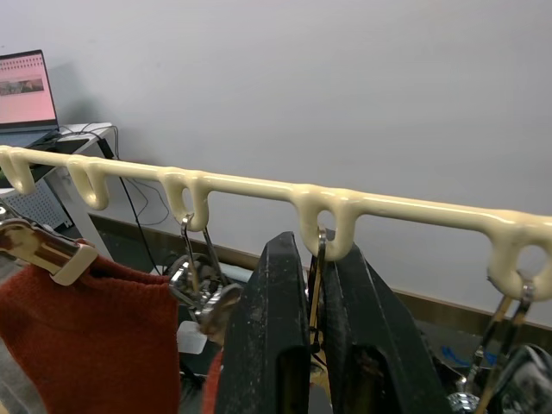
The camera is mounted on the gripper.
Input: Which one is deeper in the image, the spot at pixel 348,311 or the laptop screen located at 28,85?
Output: The laptop screen located at 28,85
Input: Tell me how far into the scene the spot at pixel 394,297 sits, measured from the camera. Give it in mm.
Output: 69 millimeters
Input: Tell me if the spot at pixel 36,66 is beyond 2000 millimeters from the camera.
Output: No
